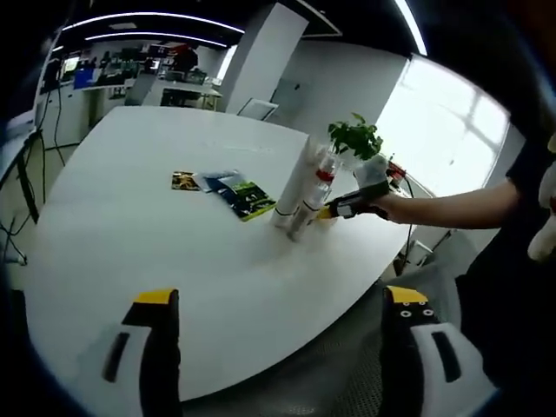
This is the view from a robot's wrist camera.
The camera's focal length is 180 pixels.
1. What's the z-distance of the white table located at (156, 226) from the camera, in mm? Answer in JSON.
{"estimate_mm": 244}
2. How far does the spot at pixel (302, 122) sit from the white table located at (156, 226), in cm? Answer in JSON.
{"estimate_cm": 332.6}
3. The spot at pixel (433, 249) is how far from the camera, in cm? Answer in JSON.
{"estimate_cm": 173.3}
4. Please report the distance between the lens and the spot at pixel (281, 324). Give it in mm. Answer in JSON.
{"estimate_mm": 208}
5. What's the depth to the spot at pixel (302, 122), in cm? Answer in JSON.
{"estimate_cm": 309.7}
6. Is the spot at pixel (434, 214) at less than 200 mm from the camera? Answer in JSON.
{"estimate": false}
